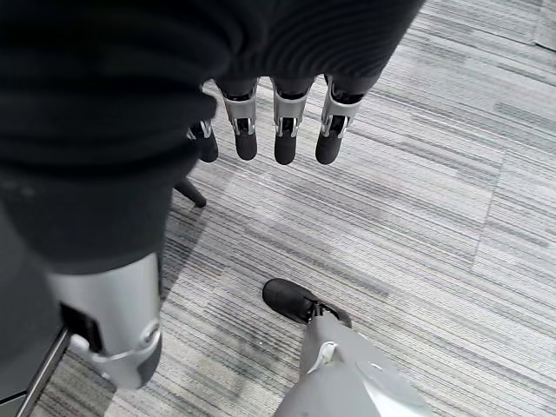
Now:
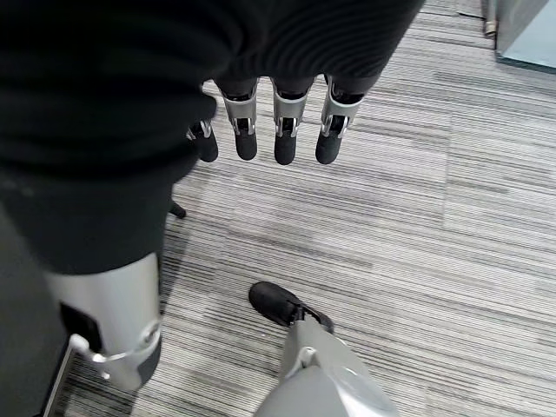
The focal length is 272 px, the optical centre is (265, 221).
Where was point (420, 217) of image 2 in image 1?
[449, 255]
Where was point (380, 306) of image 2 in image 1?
[388, 339]
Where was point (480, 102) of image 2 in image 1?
[539, 144]
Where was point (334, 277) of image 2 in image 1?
[344, 299]
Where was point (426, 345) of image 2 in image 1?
[427, 388]
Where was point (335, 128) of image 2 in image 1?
on the gripper
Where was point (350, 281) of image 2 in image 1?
[361, 306]
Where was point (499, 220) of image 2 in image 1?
[531, 274]
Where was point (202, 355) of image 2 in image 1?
[197, 350]
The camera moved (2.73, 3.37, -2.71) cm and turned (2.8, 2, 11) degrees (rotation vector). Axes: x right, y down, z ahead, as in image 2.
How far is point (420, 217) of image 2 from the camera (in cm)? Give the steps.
Match in image 1: (449, 255)
Lens distortion: small
Corrected for the turn = (449, 255) rotated by (-2.8, -2, -11) degrees = (440, 233)
Disparity in x = 440 − 420 = 20 px
Pixels from centre = 440 − 265 = 175 px
Depth = (focal length × move right − pixels from centre × move ahead) / disparity = (272 × 2.73 − 175 × (-2.71)) / 20 = (742.56 − (-474.25)) / 20 = 1216.81 / 20 = 60.8 cm
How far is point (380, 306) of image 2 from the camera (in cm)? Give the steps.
Match in image 1: (388, 339)
Lens distortion: small
Corrected for the turn = (388, 339) rotated by (-2.8, -2, -11) degrees = (401, 328)
Disparity in y = 328 − 306 = 22 px
Pixels from centre = 328 − 221 = 107 px
Depth = (focal length × move down − pixels from centre × move ahead) / disparity = (272 × 3.37 − 107 × (-2.71)) / 22 = (916.64 − (-289.97)) / 22 = 1206.61 / 22 = 54.8 cm
